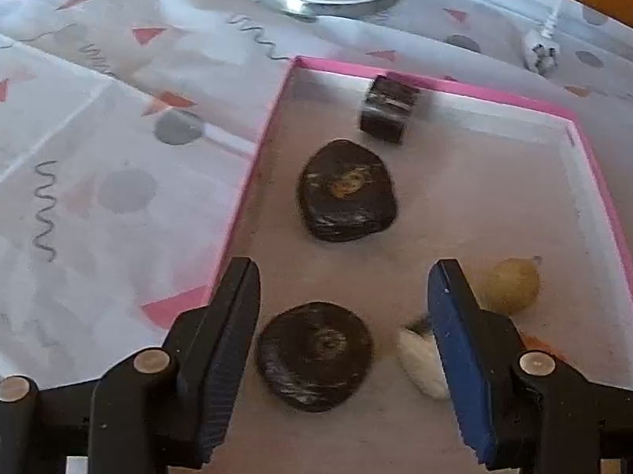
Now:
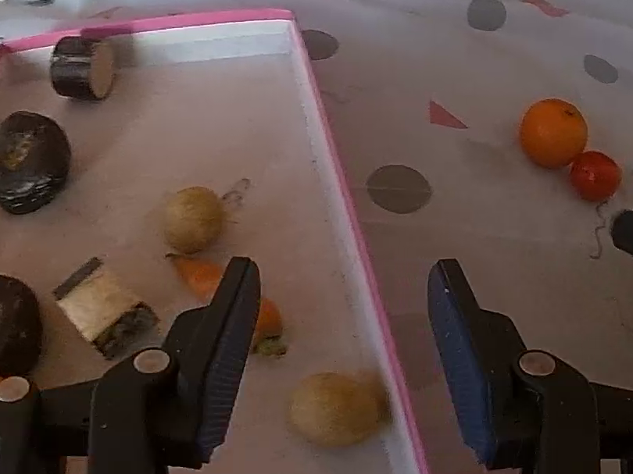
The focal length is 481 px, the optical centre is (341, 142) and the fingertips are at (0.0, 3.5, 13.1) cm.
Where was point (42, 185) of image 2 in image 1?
[374, 222]
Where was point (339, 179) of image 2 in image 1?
[631, 276]
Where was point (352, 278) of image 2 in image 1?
[624, 358]
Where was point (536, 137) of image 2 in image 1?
out of view
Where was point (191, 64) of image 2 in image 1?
[475, 133]
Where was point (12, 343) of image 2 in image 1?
[354, 376]
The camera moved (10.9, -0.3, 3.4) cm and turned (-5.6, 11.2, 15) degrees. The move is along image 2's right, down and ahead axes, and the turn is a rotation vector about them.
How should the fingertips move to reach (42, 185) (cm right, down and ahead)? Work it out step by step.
Same point in image 1: (374, 222)
Lens distortion: too large to triangulate
Depth by eye ~ 18.1 cm
Right of the camera ~ -13.1 cm
Down from the camera ~ 1.9 cm
From the fingertips = (right, down, depth) - fingertips = (-13.1, 1.9, 18.1) - (0.0, 3.5, 13.1) = (-13.1, -1.6, 5.0) cm
Is that point where the fingertips would close? no
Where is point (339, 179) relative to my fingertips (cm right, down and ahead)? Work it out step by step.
Same point in image 1: (631, 276)
Lens distortion: too large to triangulate
Depth by eye ~ 18.8 cm
Right of the camera = (x - centre x) * depth / focal length = (339 - 341) * 18.8 / 481 = -0.1 cm
Down from the camera = (y - centre y) * depth / focal length = (179 - 142) * 18.8 / 481 = 1.4 cm
From the fingertips = (right, down, depth) - fingertips = (-0.1, 1.4, 18.8) - (0.0, 3.5, 13.1) = (-0.1, -2.1, 5.7) cm
Is that point where the fingertips would close? no
